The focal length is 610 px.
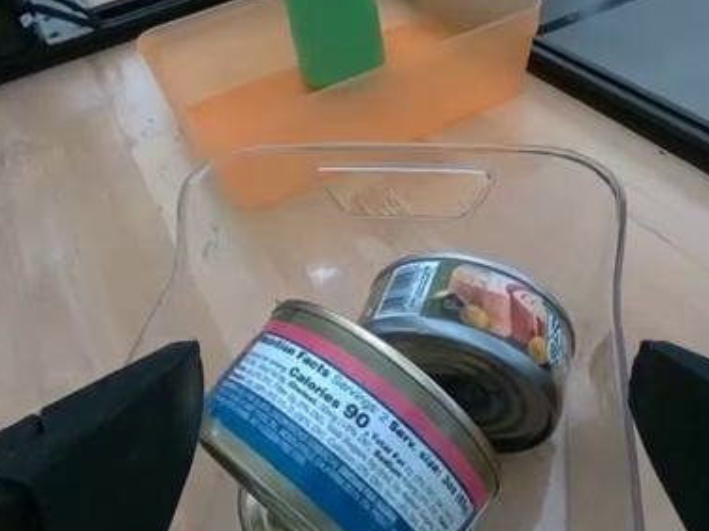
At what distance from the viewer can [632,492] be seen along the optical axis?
23.8 cm

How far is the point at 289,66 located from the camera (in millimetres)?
534

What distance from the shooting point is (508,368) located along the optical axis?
0.664ft

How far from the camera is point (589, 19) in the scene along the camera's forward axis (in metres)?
2.40

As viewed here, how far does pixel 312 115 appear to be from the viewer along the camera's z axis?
14.69 inches

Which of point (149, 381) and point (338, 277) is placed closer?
point (149, 381)

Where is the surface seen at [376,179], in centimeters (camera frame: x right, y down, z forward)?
(1.5, -5.8, 40.8)

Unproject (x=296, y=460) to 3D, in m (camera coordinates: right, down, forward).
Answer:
(-0.013, 0.046, 0.143)

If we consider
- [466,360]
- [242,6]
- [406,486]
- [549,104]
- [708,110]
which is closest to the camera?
[406,486]

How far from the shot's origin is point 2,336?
35.3 centimetres

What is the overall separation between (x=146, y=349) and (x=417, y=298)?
0.595 ft

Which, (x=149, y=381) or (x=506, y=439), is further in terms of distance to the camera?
(x=506, y=439)

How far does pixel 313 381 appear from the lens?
0.15 m

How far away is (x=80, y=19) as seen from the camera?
0.63 meters

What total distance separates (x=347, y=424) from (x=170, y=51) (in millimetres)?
416

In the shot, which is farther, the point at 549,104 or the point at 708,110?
the point at 708,110

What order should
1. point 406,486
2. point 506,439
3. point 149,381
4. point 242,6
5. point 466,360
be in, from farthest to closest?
point 242,6, point 506,439, point 466,360, point 406,486, point 149,381

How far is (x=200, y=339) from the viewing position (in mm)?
329

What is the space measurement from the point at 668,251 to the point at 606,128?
122 mm

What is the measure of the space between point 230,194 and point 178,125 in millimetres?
146

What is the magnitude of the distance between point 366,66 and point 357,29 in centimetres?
3.5

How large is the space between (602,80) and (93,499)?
442mm

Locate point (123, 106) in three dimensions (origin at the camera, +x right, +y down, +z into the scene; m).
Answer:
(-0.206, -0.142, 0.540)
